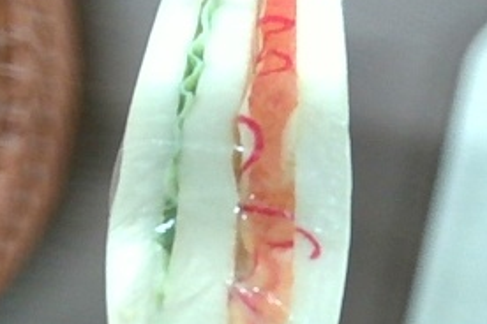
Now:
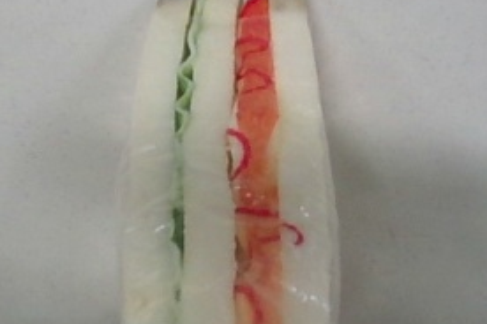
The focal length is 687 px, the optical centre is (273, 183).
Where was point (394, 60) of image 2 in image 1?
out of view
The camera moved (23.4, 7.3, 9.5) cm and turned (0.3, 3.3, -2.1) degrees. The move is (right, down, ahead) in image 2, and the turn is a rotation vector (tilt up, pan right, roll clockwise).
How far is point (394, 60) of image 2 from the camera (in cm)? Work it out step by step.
In image 1: out of view, so can't triangulate
Depth ≈ 22.0 cm
